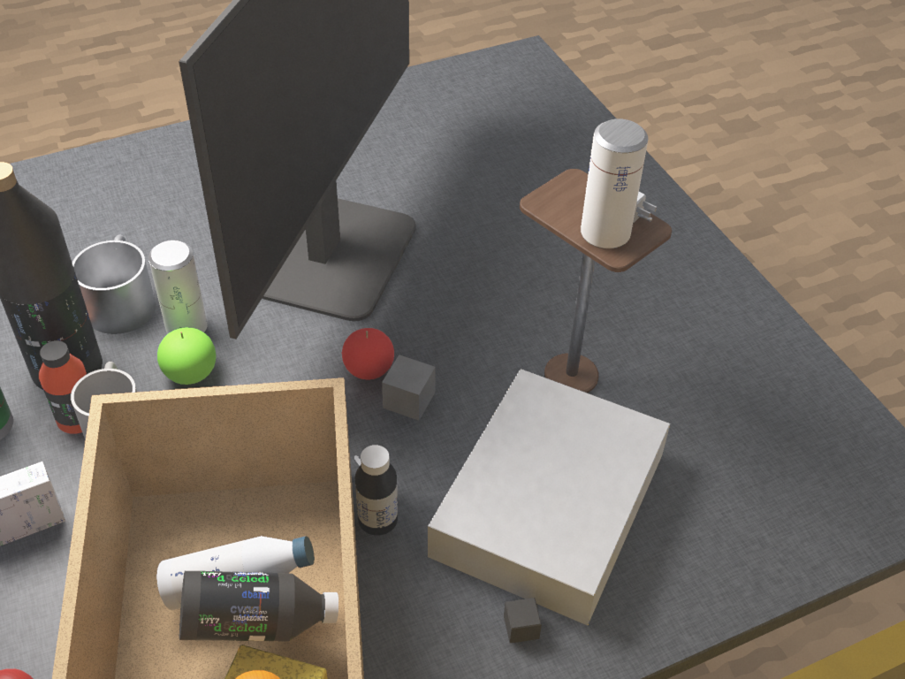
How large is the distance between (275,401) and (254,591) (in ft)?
0.68

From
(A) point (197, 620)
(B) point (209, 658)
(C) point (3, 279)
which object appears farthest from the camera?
(C) point (3, 279)

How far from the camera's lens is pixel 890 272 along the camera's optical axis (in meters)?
2.55

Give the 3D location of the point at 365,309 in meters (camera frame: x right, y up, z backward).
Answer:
(-0.115, 0.039, -1.465)

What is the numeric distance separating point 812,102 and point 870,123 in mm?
162

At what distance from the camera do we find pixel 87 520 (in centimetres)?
105.1

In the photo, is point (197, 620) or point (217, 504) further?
point (217, 504)

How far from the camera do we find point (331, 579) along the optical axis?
119.8 cm

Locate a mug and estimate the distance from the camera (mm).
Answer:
(111, 271), 1478 mm

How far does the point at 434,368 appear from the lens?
1.35 meters

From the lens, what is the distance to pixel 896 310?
2470mm

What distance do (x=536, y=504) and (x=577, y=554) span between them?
7.4 centimetres

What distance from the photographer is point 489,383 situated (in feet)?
4.58

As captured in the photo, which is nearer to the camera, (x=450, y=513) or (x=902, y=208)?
(x=450, y=513)

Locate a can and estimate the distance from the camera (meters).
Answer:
(178, 286), 1.358 meters

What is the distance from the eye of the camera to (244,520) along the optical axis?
124.7cm

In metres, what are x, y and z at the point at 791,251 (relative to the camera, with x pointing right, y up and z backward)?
(0.792, 0.205, -2.596)

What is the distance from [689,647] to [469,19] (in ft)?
8.06

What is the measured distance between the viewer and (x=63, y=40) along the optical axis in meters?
3.14
